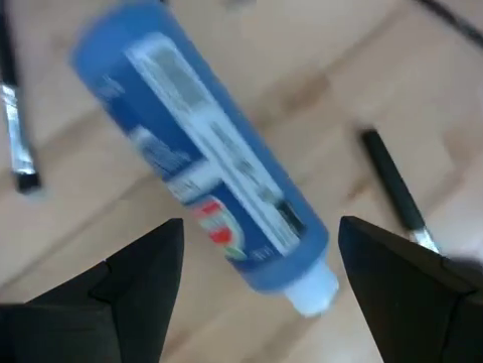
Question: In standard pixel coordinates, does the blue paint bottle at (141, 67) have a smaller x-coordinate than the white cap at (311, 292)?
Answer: yes

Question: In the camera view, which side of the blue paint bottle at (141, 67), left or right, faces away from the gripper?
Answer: left

